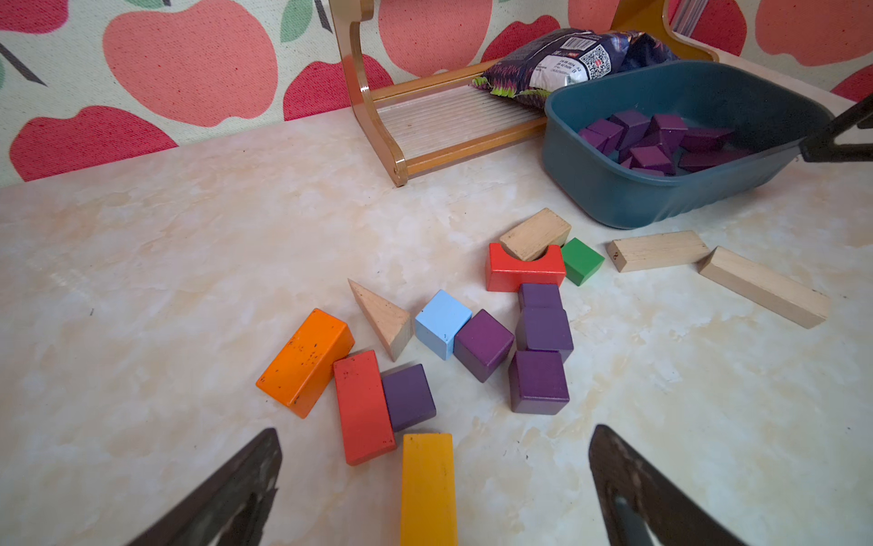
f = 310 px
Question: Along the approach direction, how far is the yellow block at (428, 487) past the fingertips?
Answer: Estimated 3.6cm.

